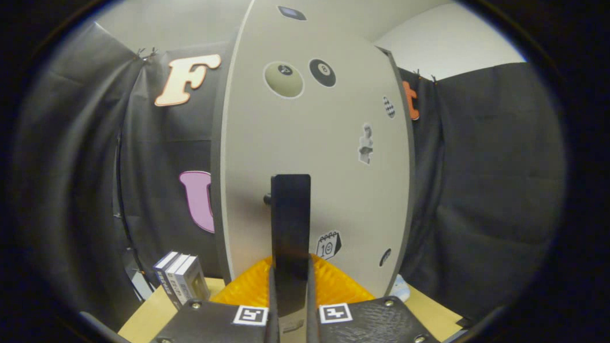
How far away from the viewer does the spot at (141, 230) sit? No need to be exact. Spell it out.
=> Fifty-seven centimetres.
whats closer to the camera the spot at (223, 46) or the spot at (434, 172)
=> The spot at (223, 46).
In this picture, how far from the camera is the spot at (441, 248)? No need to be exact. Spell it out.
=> Ninety-three centimetres.
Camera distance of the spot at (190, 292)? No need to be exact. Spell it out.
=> Thirty-seven centimetres.
